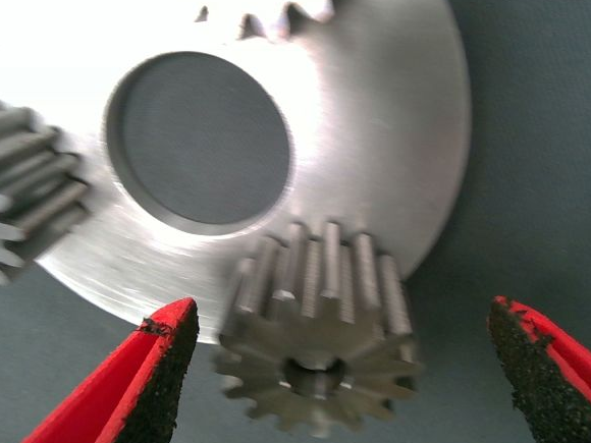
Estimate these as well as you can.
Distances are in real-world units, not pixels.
Q: Give me the direct distance from point (86, 281) to point (369, 88). Tell me briefly.
A: Approximately 10.5 cm.
Q: Give me the direct distance from point (298, 174) to point (438, 208). Tell me briefly.
A: Approximately 4.0 cm.
Q: Give me the direct distance from point (290, 341) to point (99, 213). Tell me briefly.
A: Approximately 6.8 cm.
Q: How far off is point (284, 98) from whoever took this picture? Tell me briefly.
A: It's about 9.5 cm away.
Q: I need to know: is point (290, 341) over 5 cm from the camera?
A: yes
Q: How far from the camera would you say point (438, 208) is? Tell me briefly.
A: 10.5 cm, roughly.
Q: Which is nearer in depth, point (86, 281) or point (298, 174)? Tell me briefly.
A: Point (298, 174) is the nearer one.
Q: From this vantage point, how far off is point (99, 213)? Tell me briefly.
A: Somewhere near 11.5 cm.
